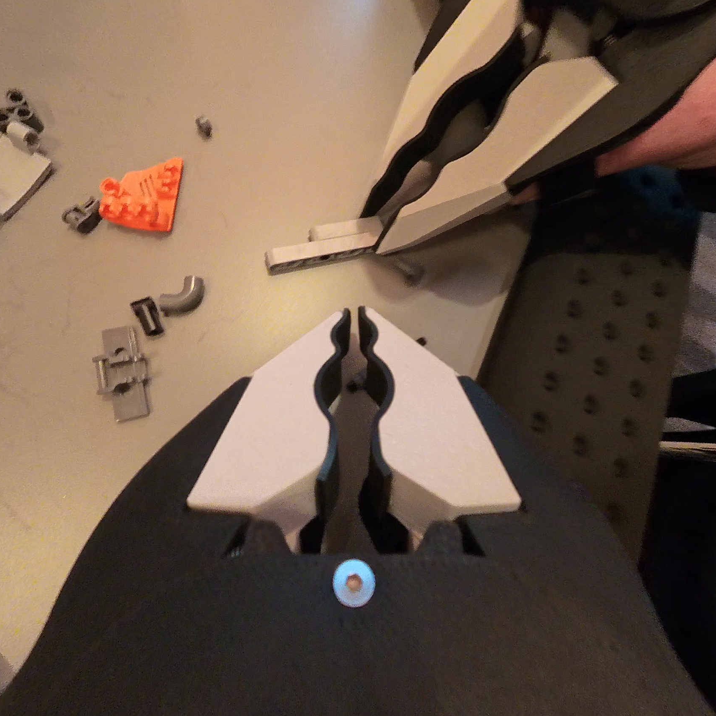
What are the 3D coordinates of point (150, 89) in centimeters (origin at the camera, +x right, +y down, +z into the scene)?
(-10.5, -13.6, 16.6)

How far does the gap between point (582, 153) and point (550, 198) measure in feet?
0.10

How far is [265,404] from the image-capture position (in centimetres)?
8.6

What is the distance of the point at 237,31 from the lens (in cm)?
18.4

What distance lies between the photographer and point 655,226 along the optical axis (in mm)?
204

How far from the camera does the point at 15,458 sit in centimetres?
12.9

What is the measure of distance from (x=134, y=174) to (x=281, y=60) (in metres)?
0.11

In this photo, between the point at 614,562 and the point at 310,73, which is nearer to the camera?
the point at 614,562

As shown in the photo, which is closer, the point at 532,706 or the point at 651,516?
the point at 532,706

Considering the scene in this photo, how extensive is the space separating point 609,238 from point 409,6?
19.9 centimetres

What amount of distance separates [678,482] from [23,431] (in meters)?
0.34

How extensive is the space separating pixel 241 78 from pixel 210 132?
0.04 metres

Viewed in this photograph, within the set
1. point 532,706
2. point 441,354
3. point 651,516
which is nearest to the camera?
point 532,706

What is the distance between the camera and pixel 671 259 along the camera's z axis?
0.20 meters

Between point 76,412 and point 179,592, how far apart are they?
0.12 meters

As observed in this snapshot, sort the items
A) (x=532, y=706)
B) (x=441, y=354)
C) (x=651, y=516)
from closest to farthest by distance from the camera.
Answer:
(x=532, y=706), (x=441, y=354), (x=651, y=516)

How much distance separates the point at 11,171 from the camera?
0.14 m

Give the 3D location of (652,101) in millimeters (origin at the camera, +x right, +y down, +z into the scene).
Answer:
(90, -79, 102)

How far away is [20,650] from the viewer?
120mm

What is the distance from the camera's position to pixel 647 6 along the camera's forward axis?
0.10 meters

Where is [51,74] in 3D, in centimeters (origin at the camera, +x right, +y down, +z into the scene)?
(-14.5, -13.5, 15.6)

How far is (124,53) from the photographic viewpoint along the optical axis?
0.17m
